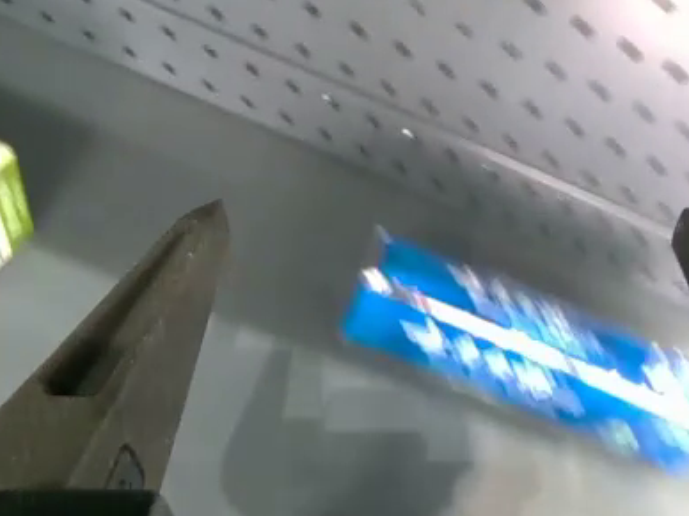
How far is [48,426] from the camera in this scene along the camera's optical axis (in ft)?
0.249

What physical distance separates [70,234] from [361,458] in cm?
17.6

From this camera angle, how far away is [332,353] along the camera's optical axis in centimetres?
28.8

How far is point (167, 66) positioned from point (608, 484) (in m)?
0.338

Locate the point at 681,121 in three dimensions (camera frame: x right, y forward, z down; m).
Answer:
(0.167, 0.266, -0.068)

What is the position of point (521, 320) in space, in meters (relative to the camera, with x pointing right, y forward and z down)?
(0.080, 0.254, 0.028)

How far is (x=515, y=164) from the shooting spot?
0.320 meters

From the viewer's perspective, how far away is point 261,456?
0.833 feet

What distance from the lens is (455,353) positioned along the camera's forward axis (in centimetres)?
26.7

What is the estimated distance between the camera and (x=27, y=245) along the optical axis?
0.287m

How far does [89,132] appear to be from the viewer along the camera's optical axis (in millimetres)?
330

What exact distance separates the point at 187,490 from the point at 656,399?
21.4 cm

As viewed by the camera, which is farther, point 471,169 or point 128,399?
point 471,169

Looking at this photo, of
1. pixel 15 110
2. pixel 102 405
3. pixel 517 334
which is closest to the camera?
pixel 102 405

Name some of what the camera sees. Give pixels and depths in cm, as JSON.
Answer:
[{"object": "blue box", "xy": [533, 348], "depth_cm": 25.4}]

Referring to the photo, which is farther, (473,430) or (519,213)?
(519,213)

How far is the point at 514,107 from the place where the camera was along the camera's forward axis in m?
0.294

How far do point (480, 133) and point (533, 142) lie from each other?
3.0cm
